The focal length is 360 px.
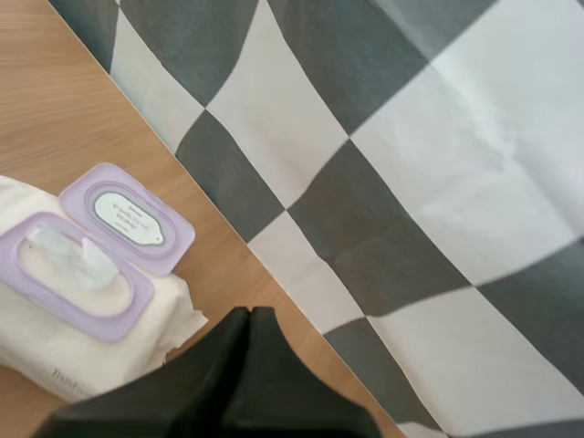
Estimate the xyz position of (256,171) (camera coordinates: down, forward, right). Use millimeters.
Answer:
(-61, 422, -44)

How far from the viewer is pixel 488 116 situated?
0.778 feet

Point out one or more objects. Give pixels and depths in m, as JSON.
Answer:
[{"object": "pack", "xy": [83, 329], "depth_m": 0.252}]

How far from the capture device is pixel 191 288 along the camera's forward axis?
398mm

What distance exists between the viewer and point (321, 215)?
0.38 metres

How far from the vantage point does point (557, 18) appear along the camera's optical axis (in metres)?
0.20

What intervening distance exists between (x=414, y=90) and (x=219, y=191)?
11.21 inches

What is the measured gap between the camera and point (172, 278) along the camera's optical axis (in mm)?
324

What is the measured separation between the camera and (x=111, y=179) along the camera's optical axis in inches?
12.82

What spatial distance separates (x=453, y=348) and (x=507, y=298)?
0.09 metres

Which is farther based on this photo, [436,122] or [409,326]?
[409,326]

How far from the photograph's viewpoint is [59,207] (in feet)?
0.96

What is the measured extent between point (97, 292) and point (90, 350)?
43mm

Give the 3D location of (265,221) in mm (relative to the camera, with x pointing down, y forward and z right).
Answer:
(-2, 442, -35)

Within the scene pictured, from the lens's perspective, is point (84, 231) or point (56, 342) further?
point (84, 231)

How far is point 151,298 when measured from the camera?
296 millimetres

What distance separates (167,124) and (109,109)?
0.07 meters
